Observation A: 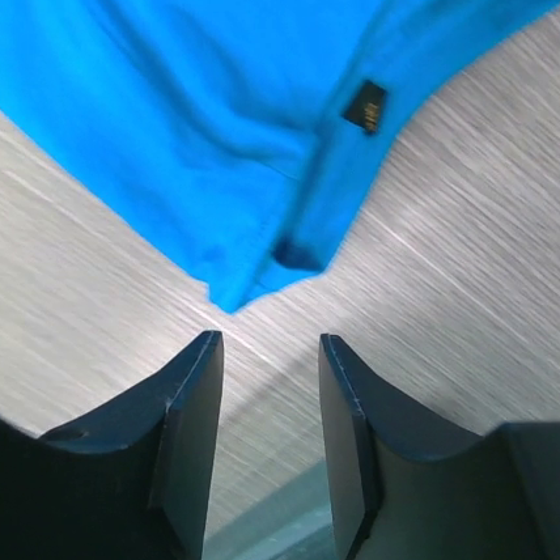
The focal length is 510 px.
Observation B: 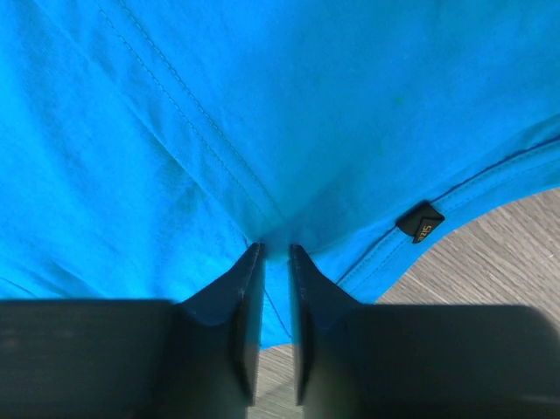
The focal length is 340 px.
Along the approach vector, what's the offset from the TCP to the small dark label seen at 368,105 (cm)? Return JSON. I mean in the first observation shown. {"answer_cm": 10.0}
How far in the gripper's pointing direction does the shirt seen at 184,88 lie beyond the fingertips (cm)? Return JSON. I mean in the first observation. {"answer_cm": 10.9}
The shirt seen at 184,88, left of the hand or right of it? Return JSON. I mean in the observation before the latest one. {"answer": "left"}
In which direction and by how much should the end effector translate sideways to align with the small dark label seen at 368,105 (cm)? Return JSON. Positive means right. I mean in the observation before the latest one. {"right_cm": 3.8}
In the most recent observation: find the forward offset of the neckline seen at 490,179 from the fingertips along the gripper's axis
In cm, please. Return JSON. {"answer_cm": 1.5}
